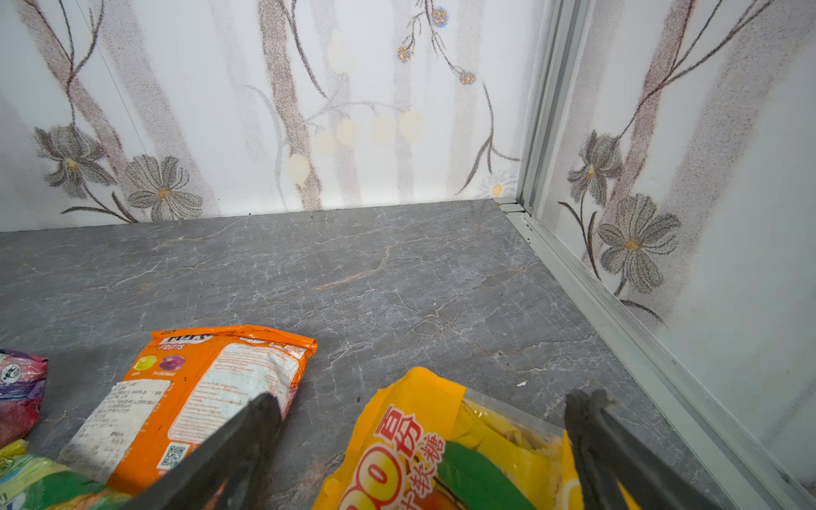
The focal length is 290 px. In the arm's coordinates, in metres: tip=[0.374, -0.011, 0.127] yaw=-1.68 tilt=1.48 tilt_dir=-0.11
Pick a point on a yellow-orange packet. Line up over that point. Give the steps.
Yellow-orange packet: at (398, 459)
Spot straight below the gripper: (418, 491)
Error right in the image ≈ -0.010 m
Error up in the image ≈ 0.012 m
Image right, in the arm's axes = (cos(yaw), sin(yaw)) = (cos(-1.68), sin(-1.68)) = (-0.109, -0.994)
Image up, in the arm's axes = (-sin(yaw), cos(yaw)) = (0.994, -0.109)
Move = error right × image right + error up × image up = -0.010 × (-0.109, -0.994) + 0.012 × (0.994, -0.109) = (0.013, 0.009) m
Target = tip + move = (0.374, -0.011) + (0.013, 0.009) = (0.387, -0.002) m
Distance to move = √(0.013² + 0.009²) = 0.016 m
Lined up to begin with (within 0.02 m)? 0.016 < 0.02, so yes
